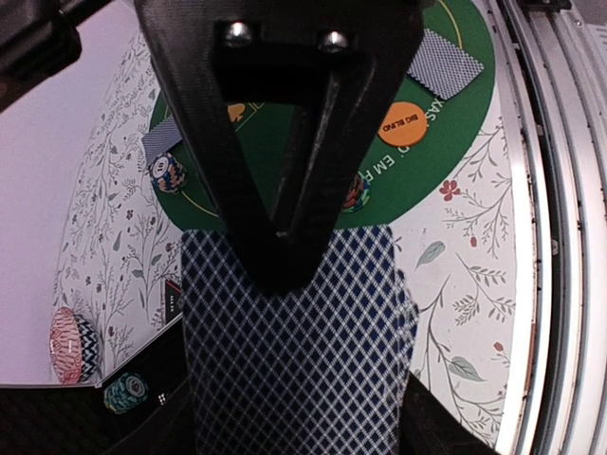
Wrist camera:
**Question:** Compute the depth of pixel (78,300) in camera coordinates. Measure in centimeters.
**Answer:** Roughly 44.2 centimeters from the viewpoint.

**Question:** Please report the distance between the lens and pixel (303,219). Measure in centimeters.
**Answer:** Around 8.3 centimeters.

**Question:** Pixel (540,429) vs pixel (286,301): is the first one nearer the camera?
**Answer:** No

**Question:** Please tell me the depth of pixel (475,30) as seen from the camera. Measure in centimeters.
**Answer:** The depth is 27.5 centimeters.

**Question:** When you look at this picture and think about how far things are from the camera, which would you say is nearer, pixel (202,374) or pixel (85,390)?
**Answer:** Pixel (202,374) is closer.

**Question:** How far is pixel (85,390) to pixel (303,219)? Measure in centimeters.
**Answer:** 41.7 centimeters

